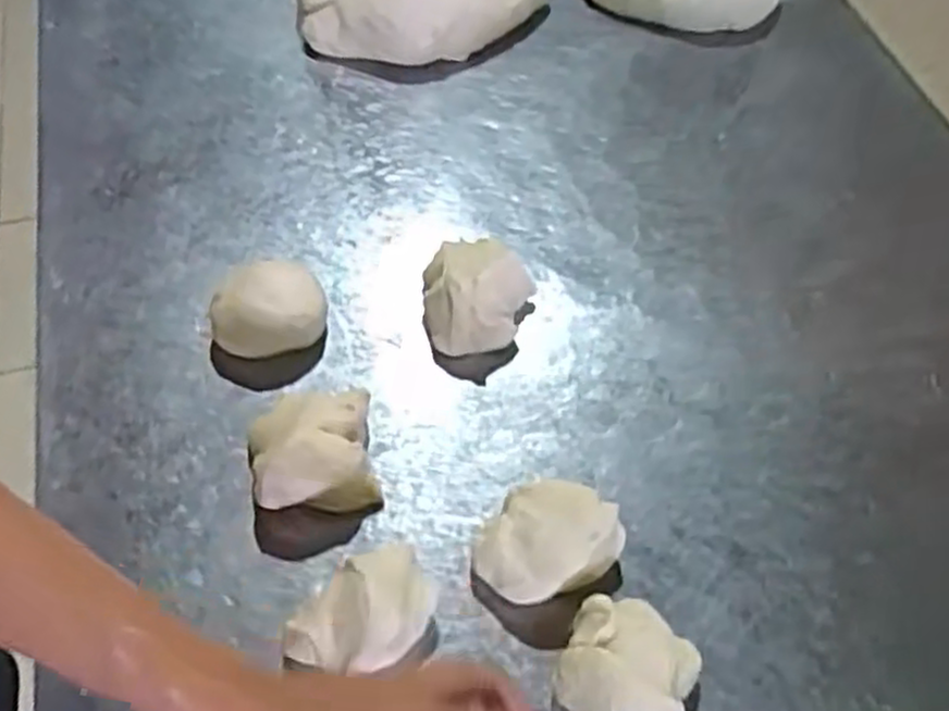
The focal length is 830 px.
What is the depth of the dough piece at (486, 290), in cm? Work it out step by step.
Edge pixels: (479, 239), (479, 353)
Physical span ≈ 9.3 cm
Span in pixels = 353 - 239 = 114 px
Depth = focal length · physical span / span in pixels = 830 · 9.3 / 114 = 67.7 cm
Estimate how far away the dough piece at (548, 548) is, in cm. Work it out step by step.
Edge pixels: (474, 541), (625, 541)
Physical span ≈ 10.6 cm
Span in pixels = 625 - 474 = 151 px
Depth = focal length · physical span / span in pixels = 830 · 10.6 / 151 = 58.3 cm
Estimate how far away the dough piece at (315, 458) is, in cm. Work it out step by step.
Edge pixels: (248, 452), (367, 453)
Physical span ≈ 8.6 cm
Span in pixels = √((367 - 248)² + (453 - 452)²) = 119 px
Depth = focal length · physical span / span in pixels = 830 · 8.6 / 119 = 60.0 cm
